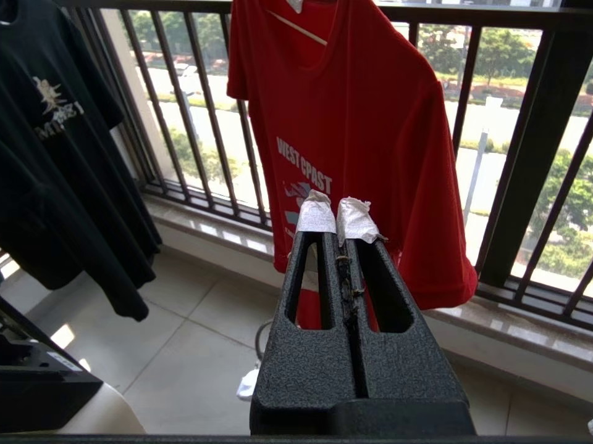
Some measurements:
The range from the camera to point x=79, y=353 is 157.7 cm.
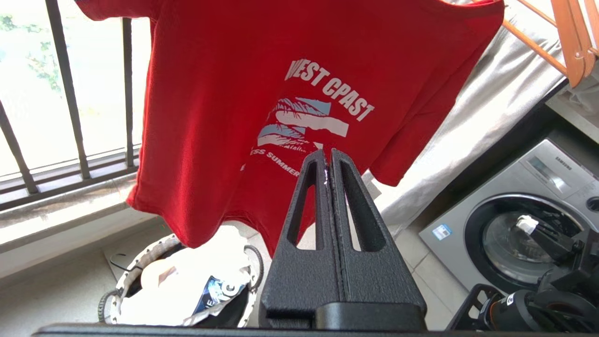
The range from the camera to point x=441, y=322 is 146.2 cm.
